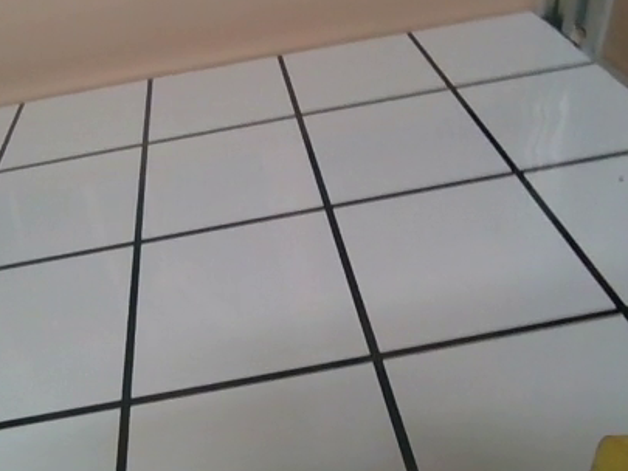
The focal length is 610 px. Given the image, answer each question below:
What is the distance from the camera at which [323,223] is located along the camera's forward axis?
12.16 inches

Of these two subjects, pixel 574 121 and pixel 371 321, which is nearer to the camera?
pixel 371 321

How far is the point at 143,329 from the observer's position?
0.264 m

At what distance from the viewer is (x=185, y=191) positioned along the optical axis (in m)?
0.342

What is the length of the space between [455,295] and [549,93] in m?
0.185

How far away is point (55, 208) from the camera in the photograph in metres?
0.343

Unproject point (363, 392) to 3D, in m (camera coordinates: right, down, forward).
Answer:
(0.018, 0.059, 0.230)

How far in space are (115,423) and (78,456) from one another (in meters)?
0.017

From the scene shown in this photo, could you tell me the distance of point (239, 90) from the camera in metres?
0.431

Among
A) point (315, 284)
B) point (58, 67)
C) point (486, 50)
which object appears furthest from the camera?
point (58, 67)

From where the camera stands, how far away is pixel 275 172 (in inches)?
13.68

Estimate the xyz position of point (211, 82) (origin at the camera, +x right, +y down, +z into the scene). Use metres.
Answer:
(-0.075, -0.112, 0.447)

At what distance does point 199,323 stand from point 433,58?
274 mm

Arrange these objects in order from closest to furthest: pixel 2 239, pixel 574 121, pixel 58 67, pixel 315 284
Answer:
pixel 315 284 < pixel 2 239 < pixel 574 121 < pixel 58 67

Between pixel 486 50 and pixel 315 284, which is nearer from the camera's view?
pixel 315 284

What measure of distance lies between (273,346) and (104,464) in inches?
3.10

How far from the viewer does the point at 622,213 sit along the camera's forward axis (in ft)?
0.966

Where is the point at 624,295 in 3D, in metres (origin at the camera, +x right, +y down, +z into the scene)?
(0.125, 0.024, 0.256)

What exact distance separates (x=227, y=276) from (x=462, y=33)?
0.953 ft

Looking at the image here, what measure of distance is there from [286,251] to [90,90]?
29.8cm

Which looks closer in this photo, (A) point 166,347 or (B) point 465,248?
(A) point 166,347

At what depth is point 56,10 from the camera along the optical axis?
18.16 inches

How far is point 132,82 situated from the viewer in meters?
0.461
